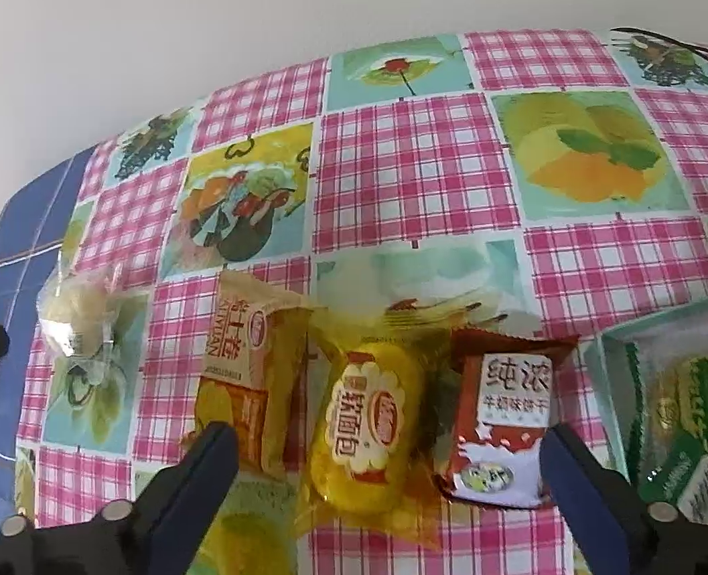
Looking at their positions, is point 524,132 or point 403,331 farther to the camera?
point 524,132

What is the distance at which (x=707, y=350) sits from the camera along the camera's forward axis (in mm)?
145

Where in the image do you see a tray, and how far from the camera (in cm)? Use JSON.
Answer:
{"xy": [612, 373], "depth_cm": 15.0}

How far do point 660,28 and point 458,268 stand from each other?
34.7 centimetres

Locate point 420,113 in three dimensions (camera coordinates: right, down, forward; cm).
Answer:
(4.6, -12.5, 27.3)

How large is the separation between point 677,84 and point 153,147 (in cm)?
47.6

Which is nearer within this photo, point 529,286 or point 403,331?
point 403,331

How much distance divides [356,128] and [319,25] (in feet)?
0.42

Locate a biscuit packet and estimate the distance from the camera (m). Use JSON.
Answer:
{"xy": [503, 424], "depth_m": 0.153}

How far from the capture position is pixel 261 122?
31.5 cm

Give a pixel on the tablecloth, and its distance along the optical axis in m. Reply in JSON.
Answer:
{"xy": [412, 179], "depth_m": 0.247}

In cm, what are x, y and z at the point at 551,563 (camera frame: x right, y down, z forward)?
(8.7, 12.4, 13.9)

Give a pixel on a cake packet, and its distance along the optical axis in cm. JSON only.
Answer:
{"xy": [251, 373], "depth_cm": 18.3}

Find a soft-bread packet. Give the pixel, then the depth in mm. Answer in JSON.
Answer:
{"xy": [369, 433], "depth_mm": 146}

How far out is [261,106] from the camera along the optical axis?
327 mm

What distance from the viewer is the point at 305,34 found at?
323 mm

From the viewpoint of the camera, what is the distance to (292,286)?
24.1 centimetres

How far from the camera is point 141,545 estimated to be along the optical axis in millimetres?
60

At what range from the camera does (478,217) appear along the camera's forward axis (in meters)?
0.23

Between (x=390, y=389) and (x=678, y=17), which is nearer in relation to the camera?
(x=390, y=389)

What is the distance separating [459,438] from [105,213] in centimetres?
36.3

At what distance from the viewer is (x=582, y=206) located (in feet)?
0.69
